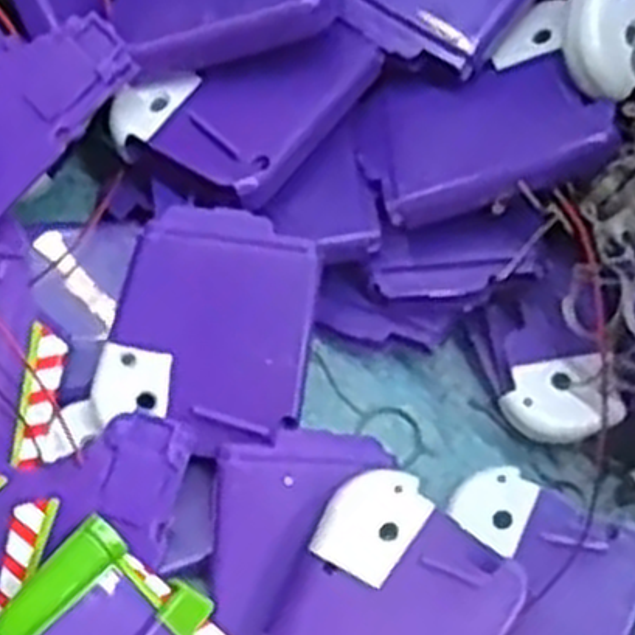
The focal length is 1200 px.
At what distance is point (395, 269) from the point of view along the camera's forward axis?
0.32m

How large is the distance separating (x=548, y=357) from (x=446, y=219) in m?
0.04

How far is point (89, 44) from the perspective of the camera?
309 mm

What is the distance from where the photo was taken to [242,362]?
11.93 inches

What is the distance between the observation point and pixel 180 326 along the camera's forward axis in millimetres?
300

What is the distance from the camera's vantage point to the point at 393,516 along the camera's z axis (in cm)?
28.7

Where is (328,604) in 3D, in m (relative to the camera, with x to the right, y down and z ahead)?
(0.003, 0.069, 0.285)

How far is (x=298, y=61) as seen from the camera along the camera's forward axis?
0.31m

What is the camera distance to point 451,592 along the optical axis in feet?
0.95

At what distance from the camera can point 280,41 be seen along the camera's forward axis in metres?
0.31

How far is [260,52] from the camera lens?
0.31m

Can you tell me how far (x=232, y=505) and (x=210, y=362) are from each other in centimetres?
3.6

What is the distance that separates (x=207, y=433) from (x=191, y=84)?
3.62 inches

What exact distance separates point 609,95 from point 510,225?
3.7cm

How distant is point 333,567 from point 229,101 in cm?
12.2

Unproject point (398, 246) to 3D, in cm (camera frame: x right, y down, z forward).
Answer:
(2.0, -1.8, 31.9)

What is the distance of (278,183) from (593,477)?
11.5 centimetres

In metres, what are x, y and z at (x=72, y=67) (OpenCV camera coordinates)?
(-0.062, -0.062, 0.307)
